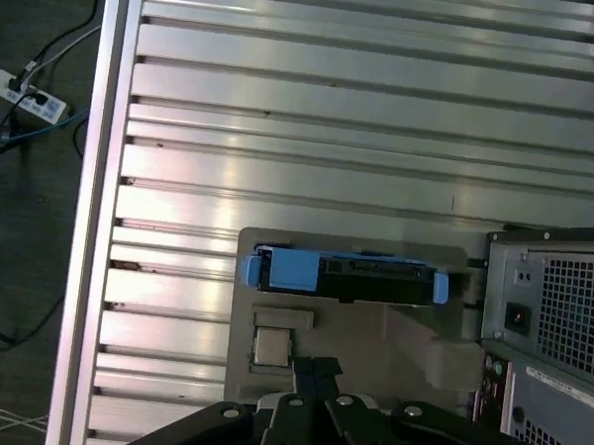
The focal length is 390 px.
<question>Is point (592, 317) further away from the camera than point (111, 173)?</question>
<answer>no</answer>
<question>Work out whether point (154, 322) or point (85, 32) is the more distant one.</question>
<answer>point (85, 32)</answer>
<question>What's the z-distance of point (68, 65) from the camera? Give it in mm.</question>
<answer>1199 mm</answer>
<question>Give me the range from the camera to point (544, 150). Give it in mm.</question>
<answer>393 mm</answer>
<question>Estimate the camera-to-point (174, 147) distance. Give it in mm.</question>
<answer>378 mm</answer>
